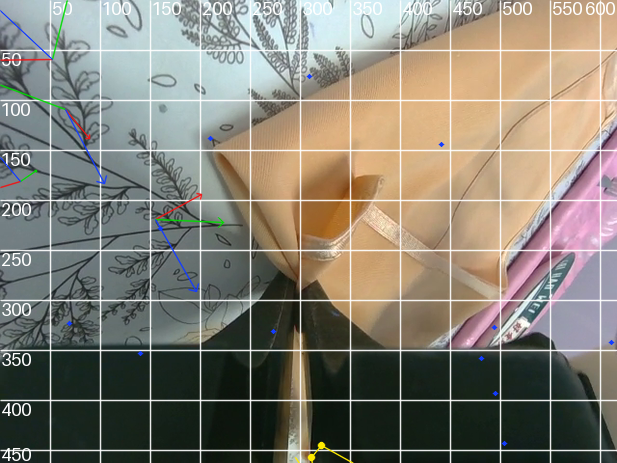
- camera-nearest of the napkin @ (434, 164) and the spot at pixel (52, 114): the spot at pixel (52, 114)
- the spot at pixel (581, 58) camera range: 8 in
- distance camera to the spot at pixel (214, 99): 4 in
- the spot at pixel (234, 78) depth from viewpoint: 4 in
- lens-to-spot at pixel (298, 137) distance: 4 in
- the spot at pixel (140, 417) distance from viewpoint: 1 in
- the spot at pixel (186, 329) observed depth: 5 in
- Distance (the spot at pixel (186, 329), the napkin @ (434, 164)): 5 in
